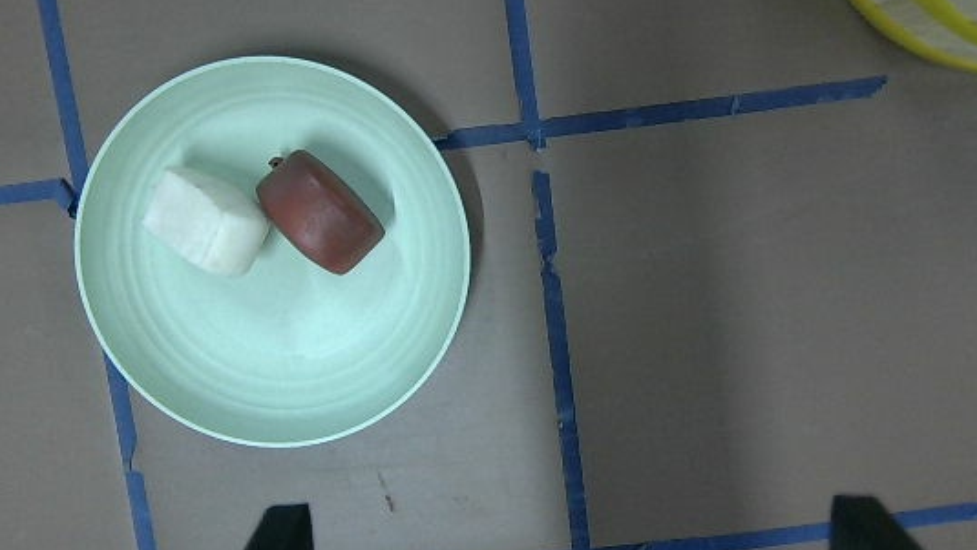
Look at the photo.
Width of the white bun at 203,218 please. I need it in centimetres. Leave out the unit. 6.2
Could you estimate how far the white bun at 203,218 is from the camera, in centimetres? Leave out the unit. 40.5
